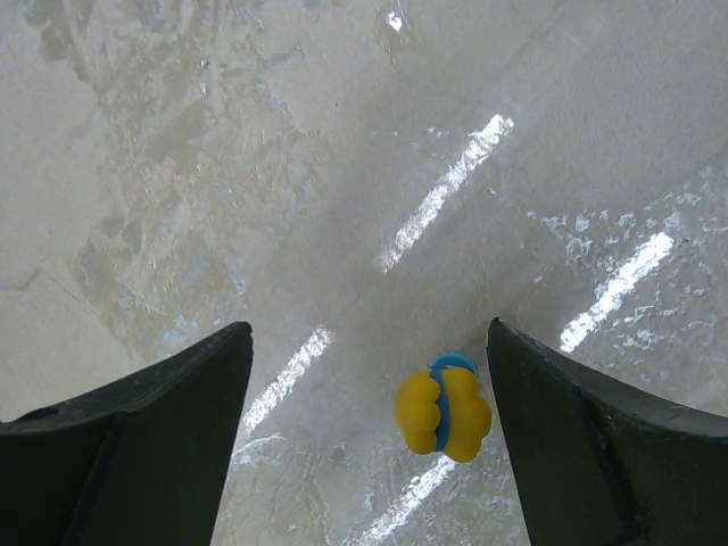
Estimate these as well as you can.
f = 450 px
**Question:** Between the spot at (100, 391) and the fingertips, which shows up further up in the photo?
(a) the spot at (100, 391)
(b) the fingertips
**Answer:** b

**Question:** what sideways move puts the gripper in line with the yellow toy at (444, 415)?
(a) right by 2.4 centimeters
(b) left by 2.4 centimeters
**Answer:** a

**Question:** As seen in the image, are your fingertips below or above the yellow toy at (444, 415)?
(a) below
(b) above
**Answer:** b

